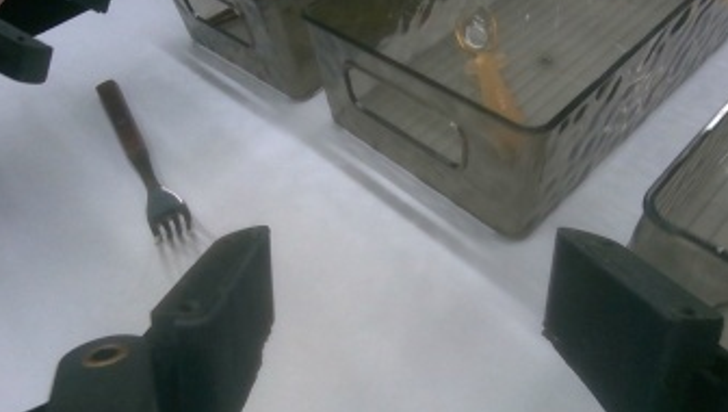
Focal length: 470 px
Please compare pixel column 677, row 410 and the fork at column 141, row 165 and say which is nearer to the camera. Pixel column 677, row 410
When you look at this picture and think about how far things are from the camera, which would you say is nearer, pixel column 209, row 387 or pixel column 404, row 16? Pixel column 209, row 387
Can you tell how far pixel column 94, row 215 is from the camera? About 294 millimeters
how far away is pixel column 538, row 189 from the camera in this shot About 206 millimeters
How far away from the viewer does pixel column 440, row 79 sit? About 320 millimeters
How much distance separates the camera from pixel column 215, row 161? About 308 millimeters
